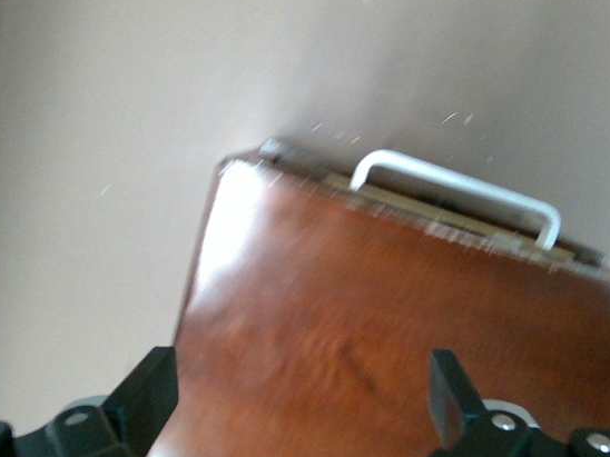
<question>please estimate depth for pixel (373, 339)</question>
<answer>11.7 inches</answer>
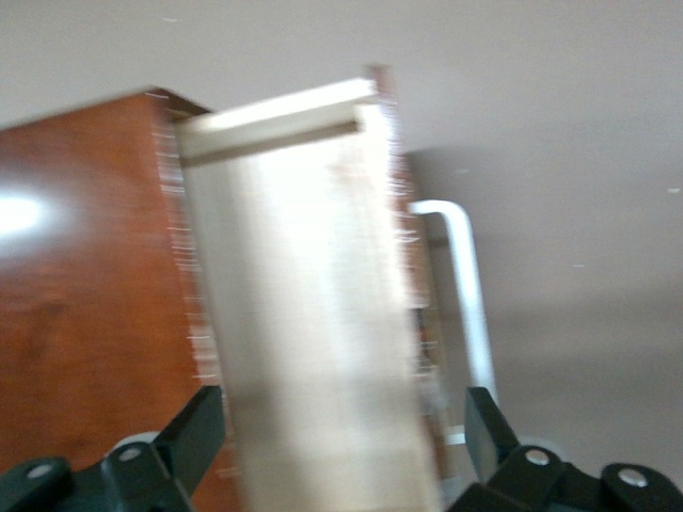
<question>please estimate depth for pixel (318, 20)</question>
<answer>16.5 inches</answer>
